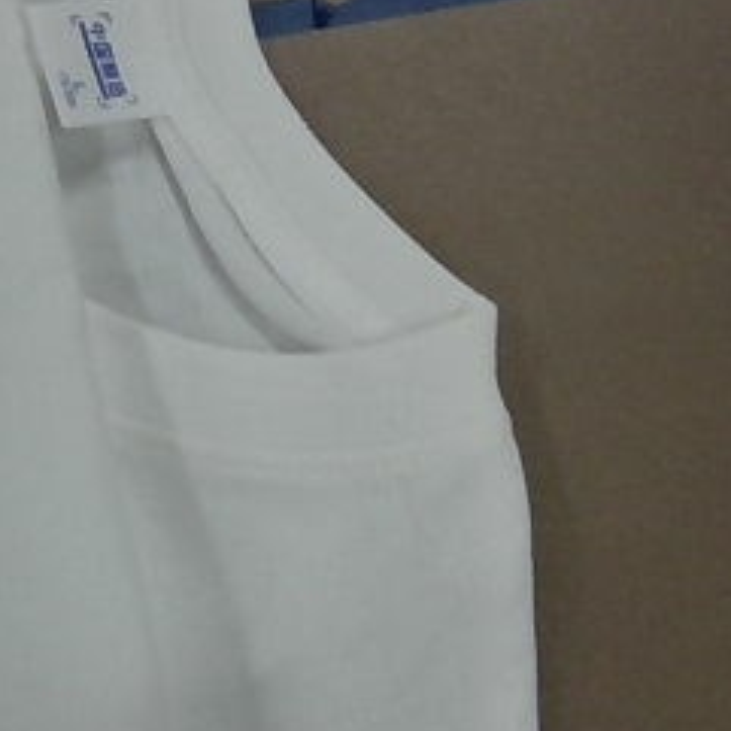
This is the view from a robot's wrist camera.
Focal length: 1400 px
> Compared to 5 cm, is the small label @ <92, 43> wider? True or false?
false
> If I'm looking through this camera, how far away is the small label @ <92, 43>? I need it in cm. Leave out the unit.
31.3
